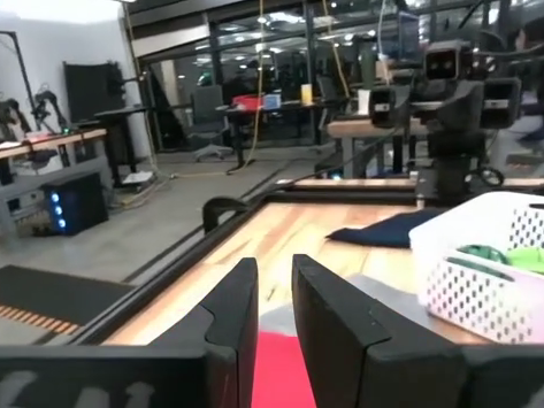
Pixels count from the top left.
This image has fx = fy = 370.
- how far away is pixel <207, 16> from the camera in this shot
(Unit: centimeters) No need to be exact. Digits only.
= 482
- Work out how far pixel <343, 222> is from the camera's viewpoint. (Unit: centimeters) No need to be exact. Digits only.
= 68
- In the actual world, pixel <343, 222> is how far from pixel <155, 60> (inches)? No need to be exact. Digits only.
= 206
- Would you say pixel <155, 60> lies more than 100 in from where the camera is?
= Yes
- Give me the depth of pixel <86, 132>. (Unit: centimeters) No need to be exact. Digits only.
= 344
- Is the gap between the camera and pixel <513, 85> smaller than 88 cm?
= Yes
